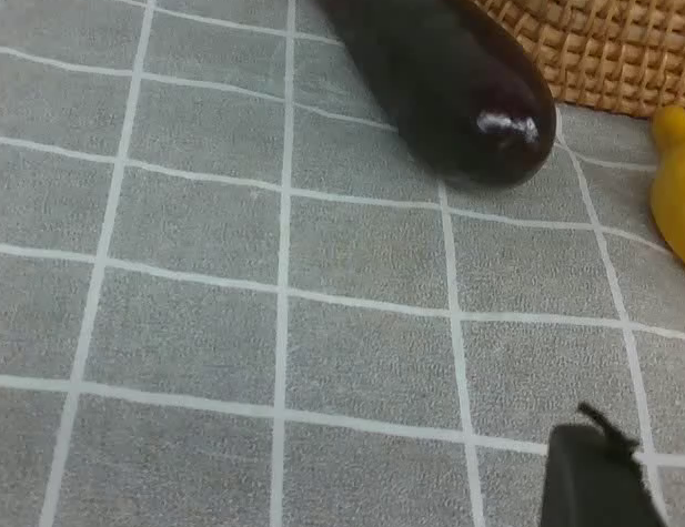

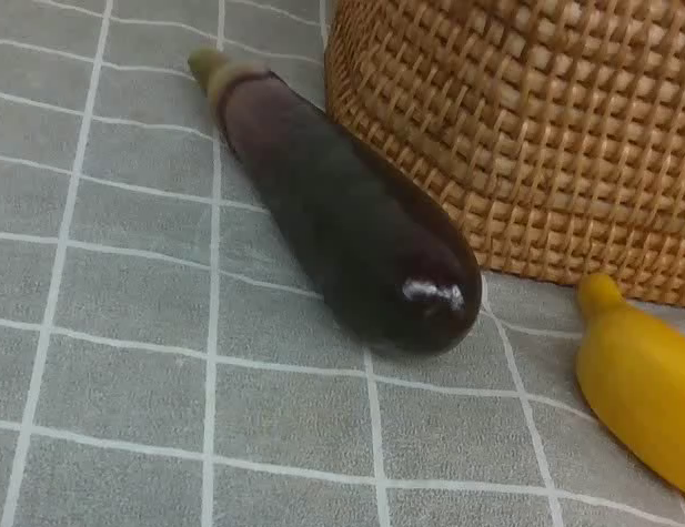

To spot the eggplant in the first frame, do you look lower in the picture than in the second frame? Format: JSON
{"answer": "no"}
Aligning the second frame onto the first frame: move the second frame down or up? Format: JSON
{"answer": "up"}
